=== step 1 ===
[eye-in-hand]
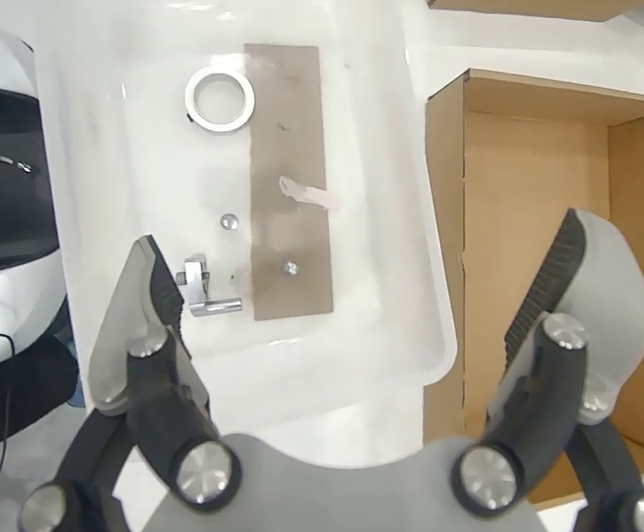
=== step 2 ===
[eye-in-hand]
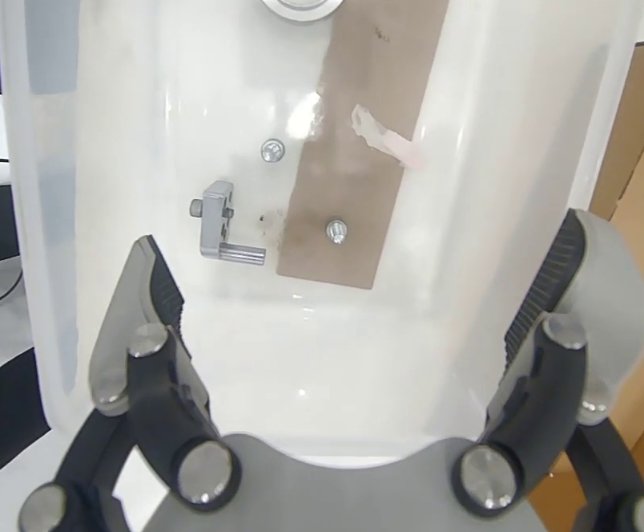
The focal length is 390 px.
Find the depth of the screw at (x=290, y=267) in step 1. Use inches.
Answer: 12.0 inches
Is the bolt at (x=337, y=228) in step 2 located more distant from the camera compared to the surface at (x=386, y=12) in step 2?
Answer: yes
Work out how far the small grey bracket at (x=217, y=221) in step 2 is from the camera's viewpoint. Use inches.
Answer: 7.9 inches
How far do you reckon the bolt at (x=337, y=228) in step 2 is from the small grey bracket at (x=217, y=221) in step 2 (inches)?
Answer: 2.7 inches
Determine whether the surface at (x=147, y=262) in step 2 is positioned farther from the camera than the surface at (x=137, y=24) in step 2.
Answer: no
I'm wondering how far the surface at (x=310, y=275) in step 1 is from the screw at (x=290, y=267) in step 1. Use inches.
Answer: 0.7 inches
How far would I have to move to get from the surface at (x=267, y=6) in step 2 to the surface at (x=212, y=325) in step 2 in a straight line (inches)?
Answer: 7.4 inches
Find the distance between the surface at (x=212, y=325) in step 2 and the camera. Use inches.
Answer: 10.0 inches
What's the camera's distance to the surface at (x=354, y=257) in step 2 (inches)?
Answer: 9.4 inches
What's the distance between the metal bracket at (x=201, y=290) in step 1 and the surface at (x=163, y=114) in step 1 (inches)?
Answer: 5.2 inches
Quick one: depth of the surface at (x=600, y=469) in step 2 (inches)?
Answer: 3.0 inches
